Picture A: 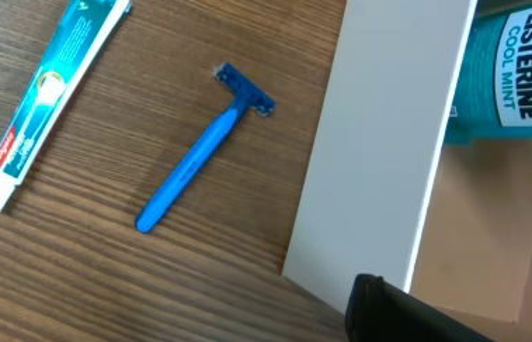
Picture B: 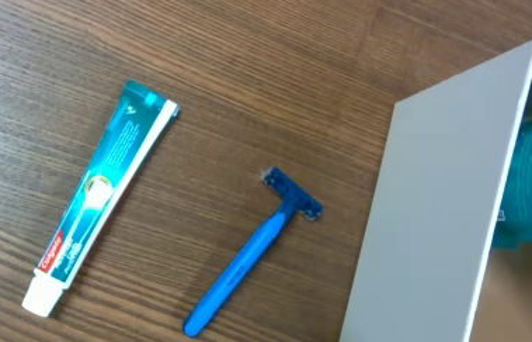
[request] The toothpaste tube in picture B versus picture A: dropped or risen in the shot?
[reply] Dropped.
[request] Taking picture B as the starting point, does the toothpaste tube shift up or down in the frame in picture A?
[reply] Up.
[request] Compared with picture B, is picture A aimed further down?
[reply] Yes.
